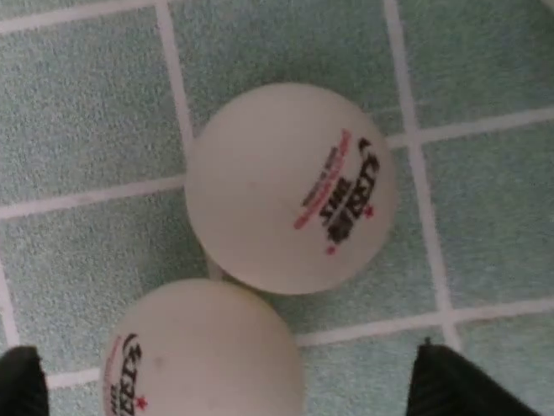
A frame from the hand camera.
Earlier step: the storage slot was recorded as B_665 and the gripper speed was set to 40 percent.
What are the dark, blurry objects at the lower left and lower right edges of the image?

They appear to be the tips of the gripper's fingers.

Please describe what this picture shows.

The picture shows two white balls with red and black printing resting on a green surface marked with a grid of pale lines, with dark gripper tips visible at the lower edges.

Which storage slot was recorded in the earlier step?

B_665

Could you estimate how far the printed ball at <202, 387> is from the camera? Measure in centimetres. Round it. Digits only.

13

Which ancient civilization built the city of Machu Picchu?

Machu Picchu was built by the Inca civilization.

